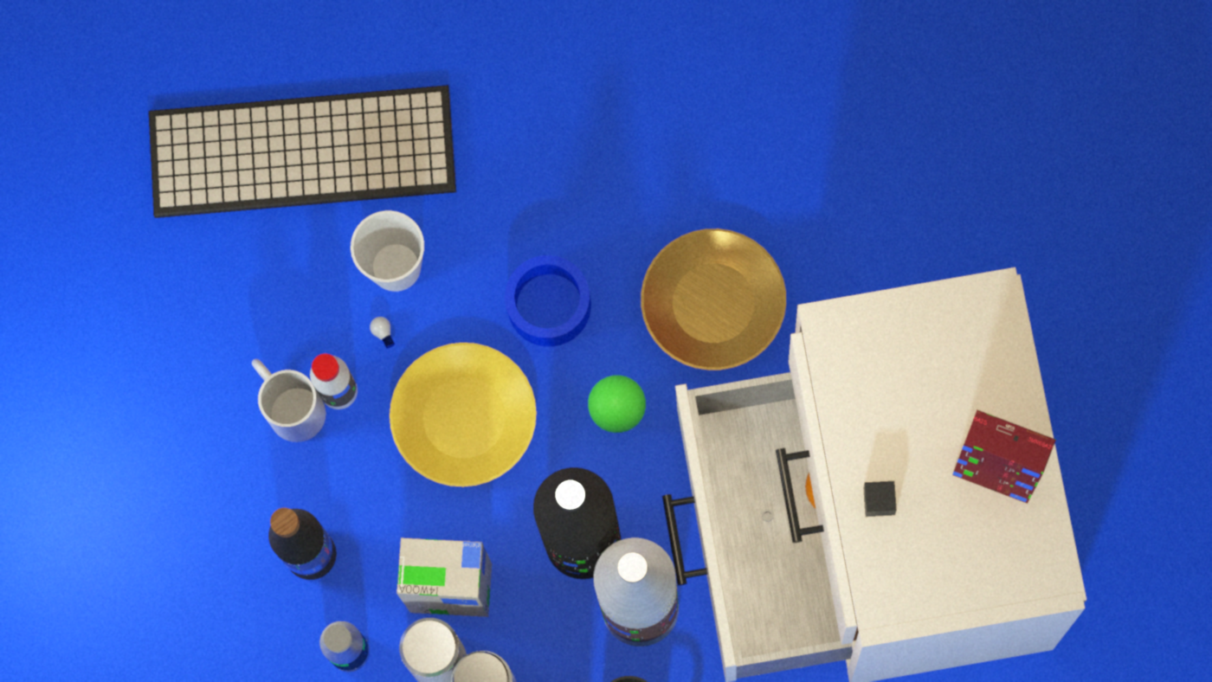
The scene depth at the can at (431, 650) is 3.57 meters.
The distance from the camera to the bottle at (333, 381) is 3.65 meters.
The keyboard at (301, 151) lies at roughly 3.82 meters from the camera.
The range from the camera to the cup at (389, 249) is 3.80 meters.
